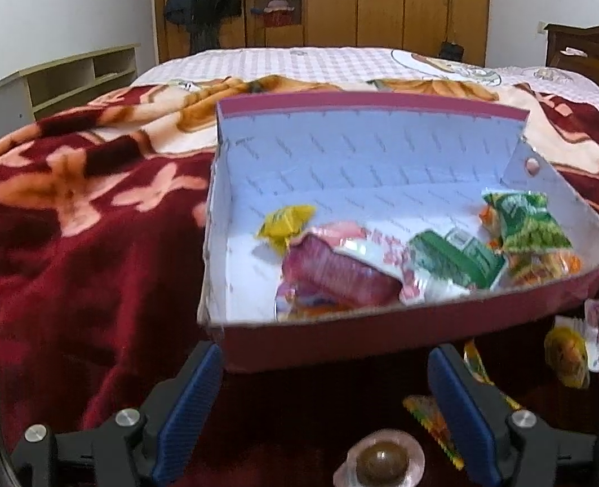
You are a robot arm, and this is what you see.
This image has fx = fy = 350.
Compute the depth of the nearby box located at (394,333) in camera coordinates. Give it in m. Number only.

0.160

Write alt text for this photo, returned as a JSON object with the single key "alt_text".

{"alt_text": "A gripper over a bed with a dark red patterned blanket, facing an open cardboard box of colourful wrapped snacks, with more wrapped pieces lying outside it."}

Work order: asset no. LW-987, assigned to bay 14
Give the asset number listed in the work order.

The asset number listed is LW-987.

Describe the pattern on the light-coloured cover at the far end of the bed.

A checked pattern

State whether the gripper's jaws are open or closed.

Open

